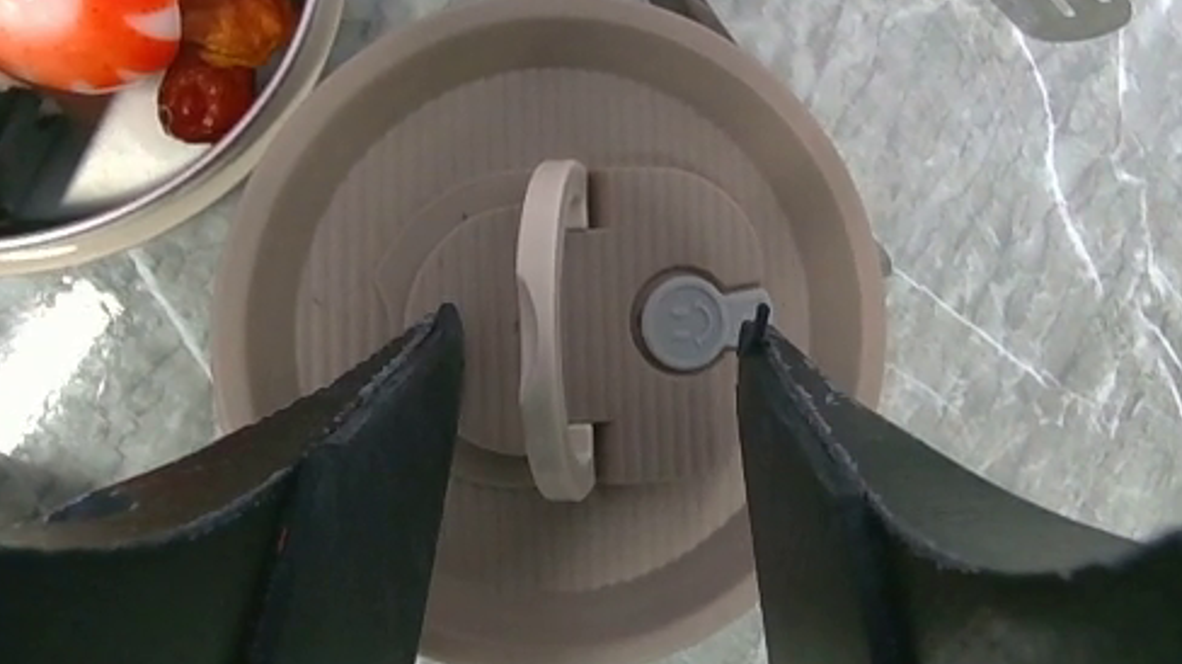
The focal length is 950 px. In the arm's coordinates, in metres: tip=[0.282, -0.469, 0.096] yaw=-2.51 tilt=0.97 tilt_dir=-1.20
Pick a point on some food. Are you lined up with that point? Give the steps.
Food: pixel (66, 13)
Spot straight below the gripper: (577, 334)
Offset right in the image ~ -0.080 m
Offset up in the image ~ 0.050 m
Image right, in the arm's axes = (cos(yaw), sin(yaw)) = (cos(-2.51), sin(-2.51)) = (-0.807, -0.590)
Image up, in the arm's axes = (-sin(yaw), cos(yaw)) = (0.590, -0.807)
Move = offset right * image right + offset up * image up = -0.080 * (-0.807, -0.590) + 0.050 * (0.590, -0.807) = (0.094, 0.007) m
New position = tip + move = (0.282, -0.469) + (0.094, 0.007) = (0.376, -0.462) m
Distance to move = sqrt(0.094**2 + 0.007**2) = 0.094 m
Lined up (within 0.02 m)? 0.094 >= 0.02, so no
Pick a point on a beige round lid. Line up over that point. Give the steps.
Beige round lid: pixel (577, 170)
Spot straight below the gripper: (577, 334)
Offset right in the image ~ -0.002 m
Offset up in the image ~ 0.028 m
Image right, in the arm's axes = (cos(yaw), sin(yaw)) = (cos(-2.51), sin(-2.51)) = (-0.807, -0.590)
Image up, in the arm's axes = (-sin(yaw), cos(yaw)) = (0.590, -0.807)
Move = offset right * image right + offset up * image up = -0.002 * (-0.807, -0.590) + 0.028 * (0.590, -0.807) = (0.018, -0.021) m
New position = tip + move = (0.282, -0.469) + (0.018, -0.021) = (0.300, -0.490) m
Distance to move = sqrt(0.018**2 + (-0.021)**2) = 0.028 m
Lined up already (within 0.02 m)? 0.028 >= 0.02, so no
